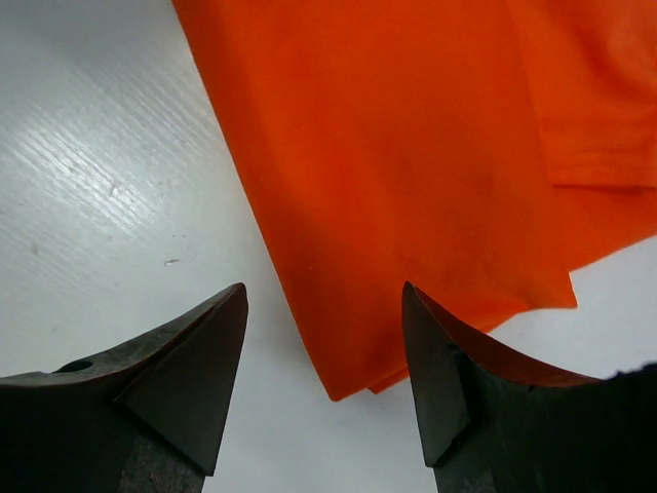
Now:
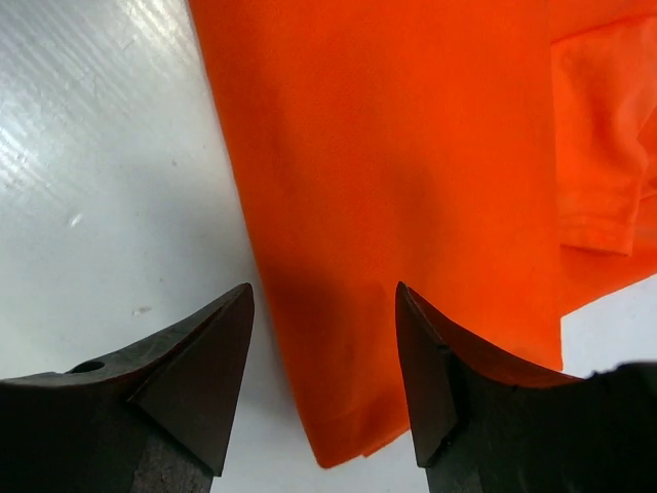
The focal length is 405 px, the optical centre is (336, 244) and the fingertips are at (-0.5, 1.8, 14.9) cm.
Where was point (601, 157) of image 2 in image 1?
[605, 90]
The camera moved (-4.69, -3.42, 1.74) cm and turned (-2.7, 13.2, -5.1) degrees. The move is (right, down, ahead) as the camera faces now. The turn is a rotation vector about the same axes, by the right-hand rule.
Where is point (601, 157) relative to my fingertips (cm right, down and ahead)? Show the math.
Same point in image 1: (605, 90)
Lens distortion: small
With the camera's turn undone = (605, 90) rotated by (2.7, -13.2, 5.1) degrees = (501, 105)
Parallax in x = 501 − 601 = -100 px
Pixels from centre = 501 − 336 = 165 px
Depth = (focal length × move right − pixels from centre × move ahead) ÷ parallax = (405 × (-4.69) − 165 × 1.74) ÷ (-100) = (-1899.45 − 287.1) ÷ (-100) = -2186.55 ÷ (-100) = 21.9 cm
Right of the camera ≈ 14.5 cm
Down from the camera ≈ -4.8 cm
From the fingertips = (right, down, depth) − fingertips = (14.5, -4.8, 21.9) − (-0.5, 1.8, 14.9) = (15.0, -6.6, 7.0) cm
Would the fingertips close on that exact spot? no
